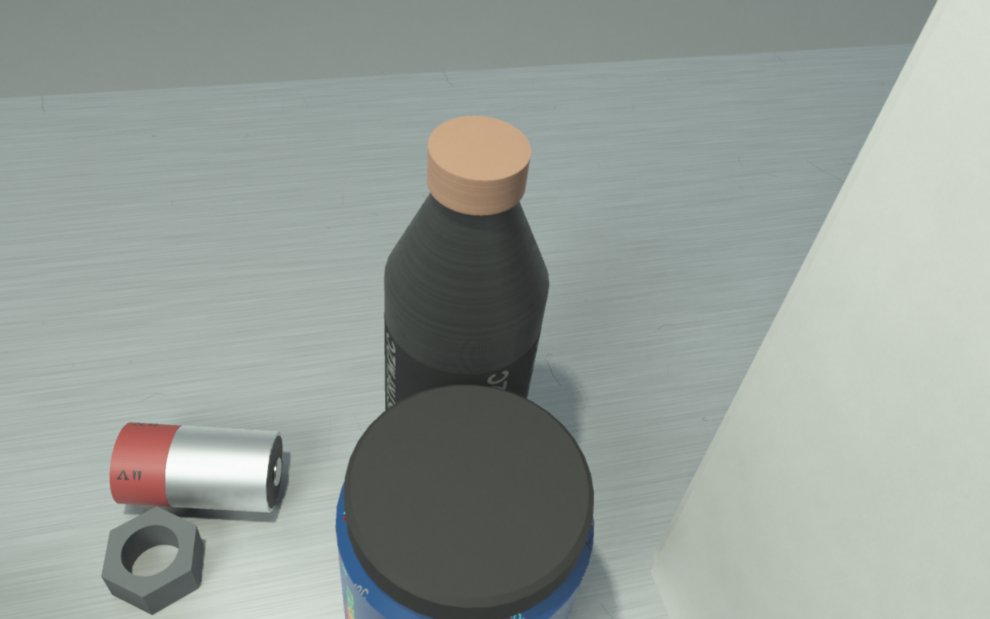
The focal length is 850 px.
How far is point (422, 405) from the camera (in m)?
0.268
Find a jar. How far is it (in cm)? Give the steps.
Position in the image: (464, 511)
Opposite edges: (338, 501), (593, 501)
Size in the image = 593 - 338 = 255 px
True size: about 7.4 cm
Depth = focal length * true size / size in the image = 850 * 7.4 / 255 = 24.7 cm
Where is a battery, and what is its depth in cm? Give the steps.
Position in the image: (196, 467)
Opposite edges: (110, 462), (280, 472)
Size in the image = sqrt((280 - 110)^2 + (472 - 462)^2) = 170 px
True size: about 6.5 cm
Depth = focal length * true size / size in the image = 850 * 6.5 / 170 = 32.5 cm
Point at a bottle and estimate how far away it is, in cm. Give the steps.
Position in the image: (466, 269)
Opposite edges: (467, 116), (467, 384)
Size in the image = 384 - 116 = 268 px
True size: about 8.8 cm
Depth = focal length * true size / size in the image = 850 * 8.8 / 268 = 27.9 cm
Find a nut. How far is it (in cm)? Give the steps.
Position in the image: (142, 540)
Opposite edges: (131, 520), (177, 600)
Size in the image = sqrt((177 - 131)^2 + (600 - 520)^2) = 92 px
True size: about 3.6 cm
Depth = focal length * true size / size in the image = 850 * 3.6 / 92 = 33.3 cm
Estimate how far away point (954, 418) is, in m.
0.179
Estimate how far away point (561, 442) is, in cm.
26.3
